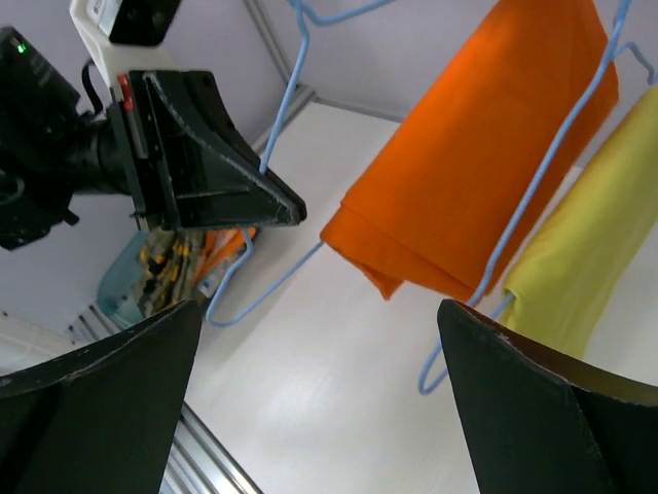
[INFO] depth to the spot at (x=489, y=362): 10.4 centimeters
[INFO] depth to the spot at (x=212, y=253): 70.9 centimeters
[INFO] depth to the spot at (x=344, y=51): 86.3 centimeters
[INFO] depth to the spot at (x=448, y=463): 50.5 centimeters
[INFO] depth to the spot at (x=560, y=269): 30.4 centimeters
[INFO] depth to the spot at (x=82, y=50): 70.4 centimeters
